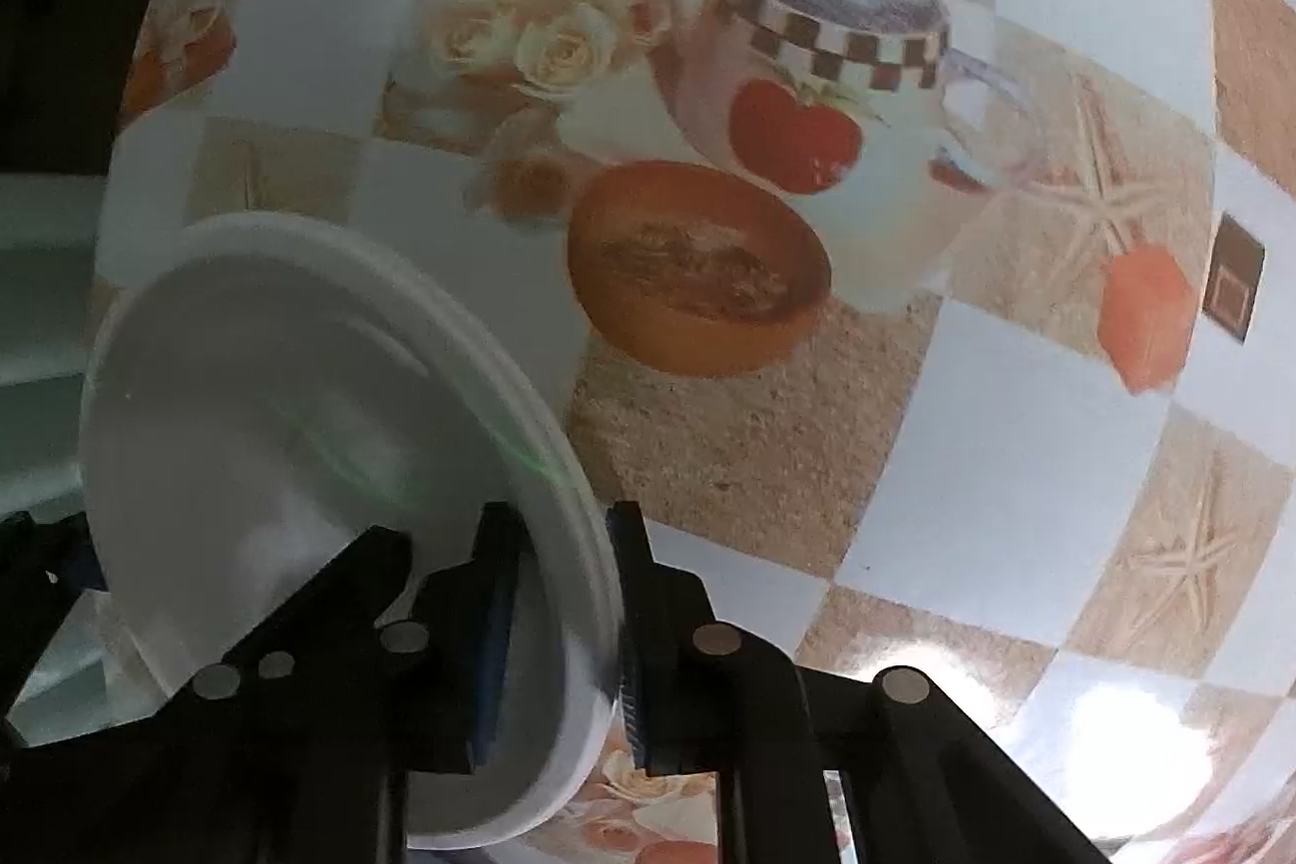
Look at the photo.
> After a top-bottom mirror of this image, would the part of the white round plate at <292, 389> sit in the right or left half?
left
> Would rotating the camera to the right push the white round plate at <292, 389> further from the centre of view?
yes
